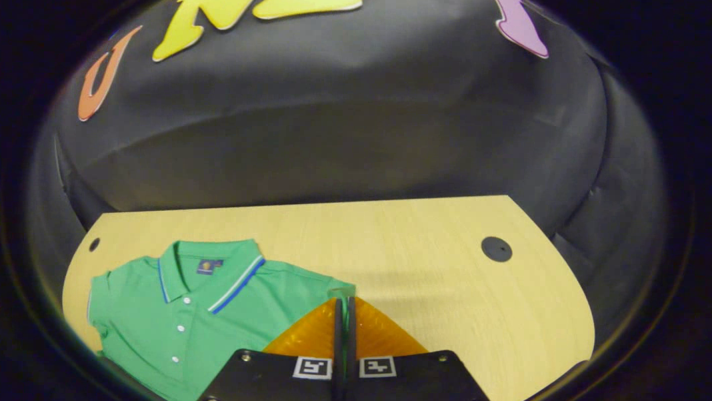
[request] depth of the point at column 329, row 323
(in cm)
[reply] Its depth is about 9.7 cm.
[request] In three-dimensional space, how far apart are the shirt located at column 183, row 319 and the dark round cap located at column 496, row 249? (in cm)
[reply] That's roughly 43.5 cm.
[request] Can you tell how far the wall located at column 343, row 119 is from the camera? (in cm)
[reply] Roughly 27.5 cm from the viewpoint.
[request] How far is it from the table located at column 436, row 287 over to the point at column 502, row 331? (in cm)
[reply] It's about 11.0 cm.
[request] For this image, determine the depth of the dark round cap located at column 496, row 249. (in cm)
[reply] I'd estimate 25.8 cm.
